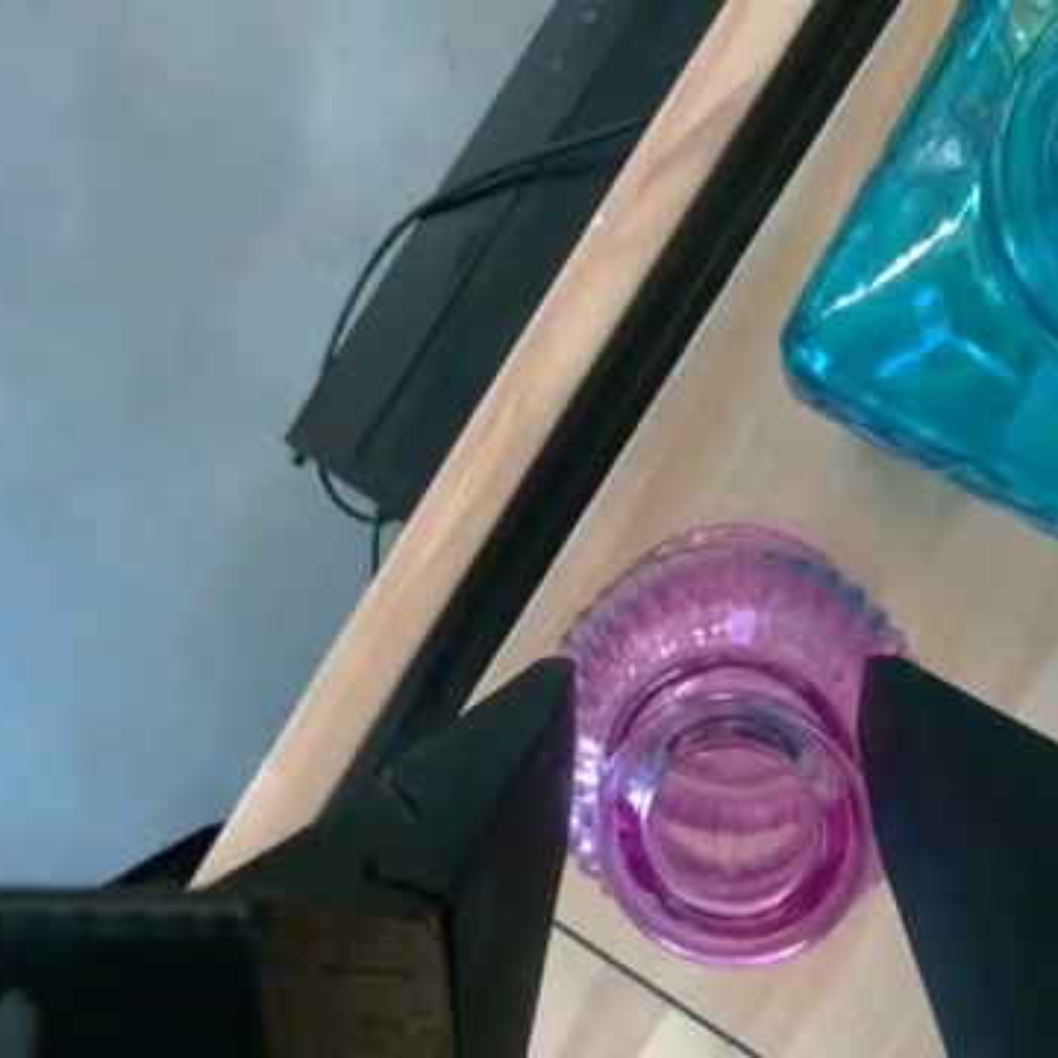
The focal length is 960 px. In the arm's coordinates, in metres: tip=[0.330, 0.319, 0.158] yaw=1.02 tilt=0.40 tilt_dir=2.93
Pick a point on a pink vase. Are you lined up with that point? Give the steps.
Pink vase: at (718, 645)
Spot straight below the gripper: (732, 700)
Error right in the picture ≈ -0.001 m
Error up in the picture ≈ 0.006 m
Picture right, in the arm's axes = (cos(yaw), sin(yaw)) = (cos(1.02), sin(1.02)) = (0.523, 0.852)
Picture up, in the arm's axes = (-sin(yaw), cos(yaw)) = (-0.852, 0.523)
Move = error right * picture right + error up * picture up = -0.001 * (0.523, 0.852) + 0.006 * (-0.852, 0.523) = (-0.006, 0.002) m
Goal = tip + move = (0.330, 0.319) + (-0.006, 0.002) = (0.324, 0.321) m
Length of the move = sqrt((-0.006)^2 + 0.002^2) = 0.006 m
Lined up (within 0.02 m)? 0.006 < 0.02, so yes
